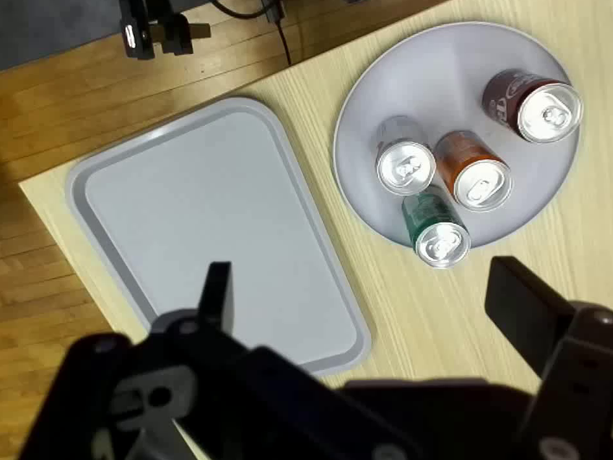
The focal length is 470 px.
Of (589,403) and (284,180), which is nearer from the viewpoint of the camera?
(589,403)

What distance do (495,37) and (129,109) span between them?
3.459 ft

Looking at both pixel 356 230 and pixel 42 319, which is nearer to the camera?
pixel 356 230

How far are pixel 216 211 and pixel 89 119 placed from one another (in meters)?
0.91

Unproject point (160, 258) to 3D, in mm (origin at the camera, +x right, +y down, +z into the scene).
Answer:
(-203, 40, 644)

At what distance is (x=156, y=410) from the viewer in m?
0.10

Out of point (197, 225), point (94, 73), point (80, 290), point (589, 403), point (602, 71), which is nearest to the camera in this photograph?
point (589, 403)

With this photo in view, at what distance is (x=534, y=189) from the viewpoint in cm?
57.4

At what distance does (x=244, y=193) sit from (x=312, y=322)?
8.42 inches

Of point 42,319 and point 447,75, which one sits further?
point 42,319

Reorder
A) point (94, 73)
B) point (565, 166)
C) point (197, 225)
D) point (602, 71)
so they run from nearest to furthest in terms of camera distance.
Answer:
point (602, 71), point (565, 166), point (197, 225), point (94, 73)

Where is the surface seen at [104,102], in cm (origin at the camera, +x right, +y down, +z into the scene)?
(-56.6, -35.6, 128.3)

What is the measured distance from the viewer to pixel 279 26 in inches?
44.32

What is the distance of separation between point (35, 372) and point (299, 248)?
5.250 ft

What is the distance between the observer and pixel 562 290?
2.090 ft

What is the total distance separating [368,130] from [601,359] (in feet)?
1.57

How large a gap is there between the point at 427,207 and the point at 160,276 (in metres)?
0.37

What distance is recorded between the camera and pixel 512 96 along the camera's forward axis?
17.99 inches

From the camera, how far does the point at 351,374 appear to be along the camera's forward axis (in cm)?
72.0

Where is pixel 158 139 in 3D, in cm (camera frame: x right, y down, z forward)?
(-18.0, -10.9, 56.1)

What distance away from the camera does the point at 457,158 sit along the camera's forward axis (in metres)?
0.49

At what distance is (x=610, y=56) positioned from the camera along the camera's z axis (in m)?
0.51

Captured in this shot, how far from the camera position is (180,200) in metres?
0.60
